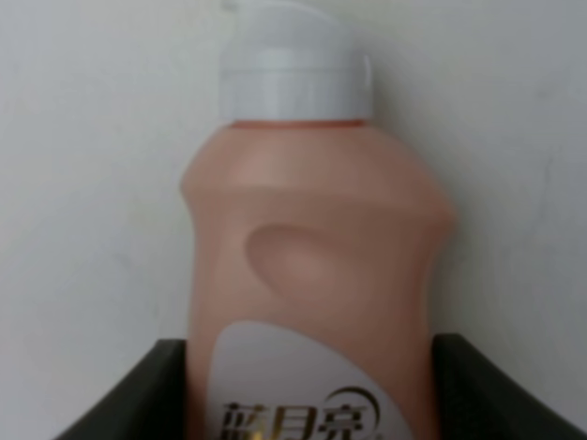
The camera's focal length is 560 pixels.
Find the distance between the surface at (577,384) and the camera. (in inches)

Roughly 5.4 inches from the viewpoint.

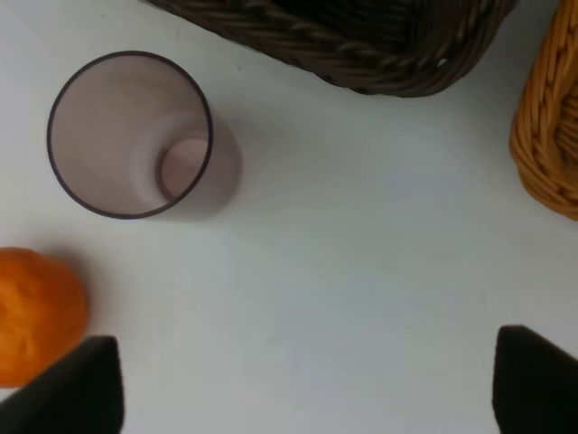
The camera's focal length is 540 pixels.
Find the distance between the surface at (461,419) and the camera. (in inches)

Roughly 11.7 inches from the viewpoint.

